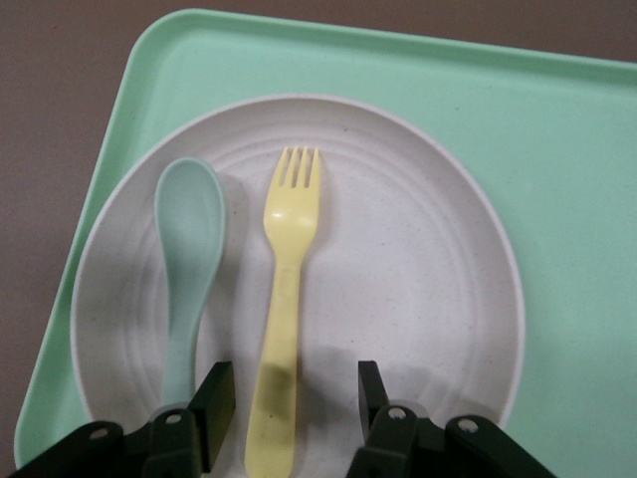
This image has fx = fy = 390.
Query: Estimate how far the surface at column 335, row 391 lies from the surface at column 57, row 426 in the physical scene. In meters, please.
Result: around 0.14 m
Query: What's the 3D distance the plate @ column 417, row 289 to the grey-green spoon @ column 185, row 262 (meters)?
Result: around 0.10 m
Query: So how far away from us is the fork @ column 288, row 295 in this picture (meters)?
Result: around 0.17 m
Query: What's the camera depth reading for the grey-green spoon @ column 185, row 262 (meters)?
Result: around 0.17 m
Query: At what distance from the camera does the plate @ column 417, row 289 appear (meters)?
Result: around 0.17 m
